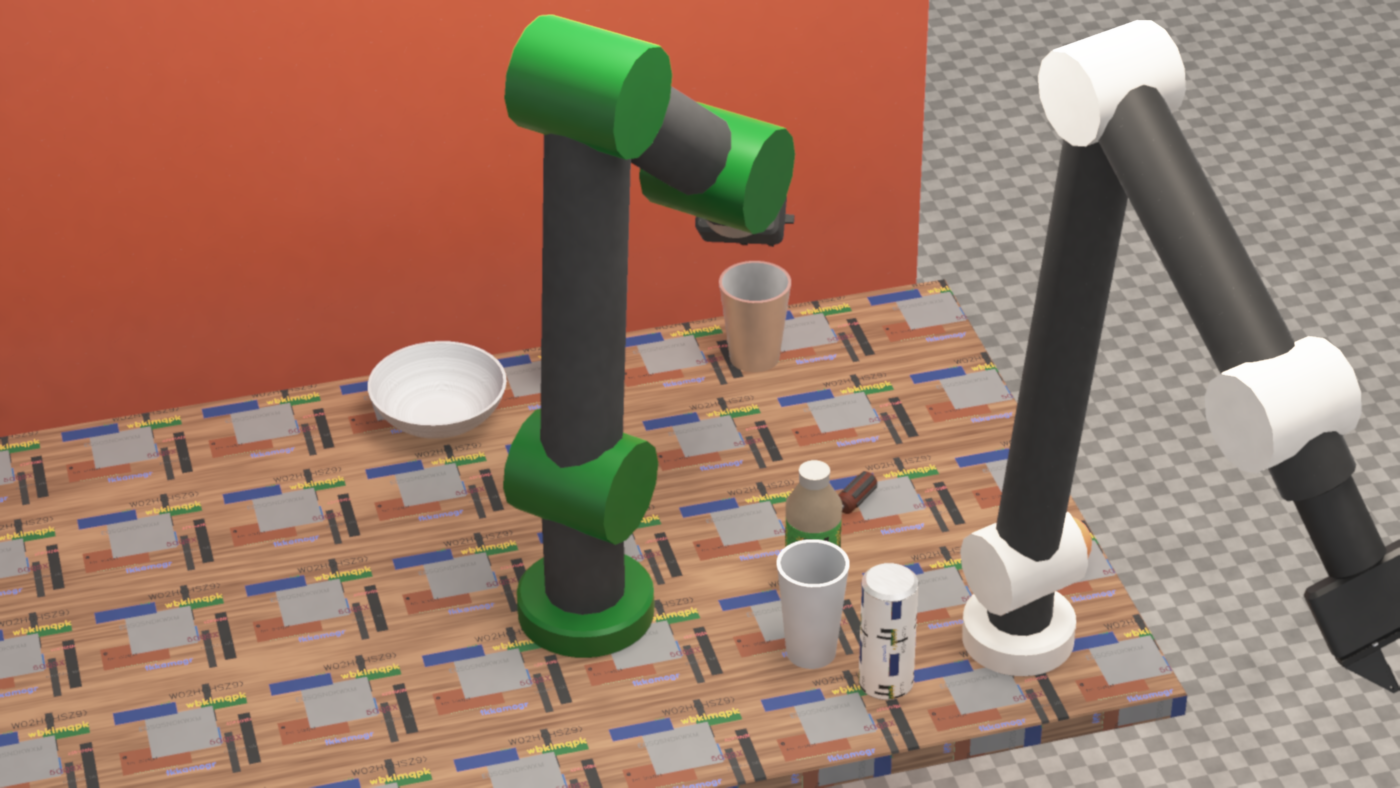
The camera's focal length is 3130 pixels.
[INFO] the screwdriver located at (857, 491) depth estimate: 3.2 meters.
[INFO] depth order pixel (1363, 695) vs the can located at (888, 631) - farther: Pixel (1363, 695).
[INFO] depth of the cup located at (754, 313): 3.4 meters.
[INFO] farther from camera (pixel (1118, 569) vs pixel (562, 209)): Pixel (1118, 569).
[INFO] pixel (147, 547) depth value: 3.2 meters.
